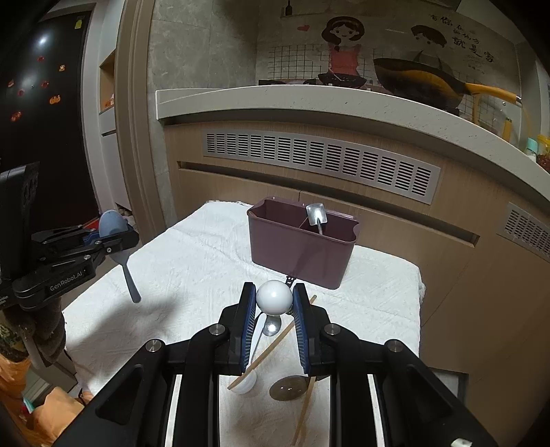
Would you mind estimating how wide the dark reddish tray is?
about 122 mm
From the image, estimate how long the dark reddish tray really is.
about 178 mm
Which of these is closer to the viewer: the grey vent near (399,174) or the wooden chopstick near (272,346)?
the wooden chopstick
